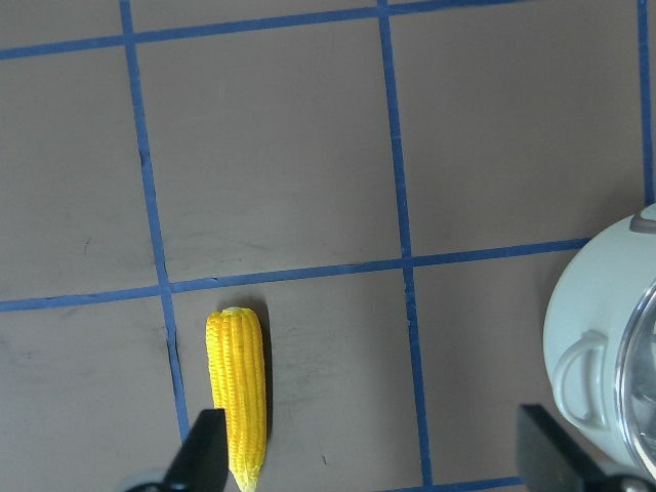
Sideways move to line up with the lid, please. Round it. -> 8 inches right
Measure the sideways offset of the corn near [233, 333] from the jaws. Round it. -> 4 inches left
How far to go forward till I'm level with the corn? Round it. -> 10 inches
If the hand keeps moving straight where it points, how far until the fingertips are level with the lid? Round it. -> 7 inches
